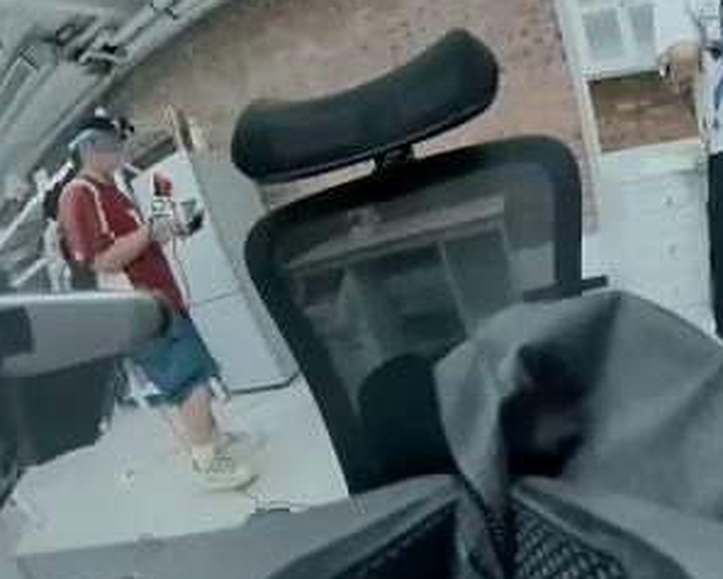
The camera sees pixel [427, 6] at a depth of 174.4 centimetres.
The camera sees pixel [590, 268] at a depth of 189.1 centimetres.
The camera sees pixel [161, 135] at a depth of 259.5 centimetres.
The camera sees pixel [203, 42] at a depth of 231.2 centimetres.
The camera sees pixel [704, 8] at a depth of 60.5 centimetres.
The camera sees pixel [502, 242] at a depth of 50.2 centimetres.
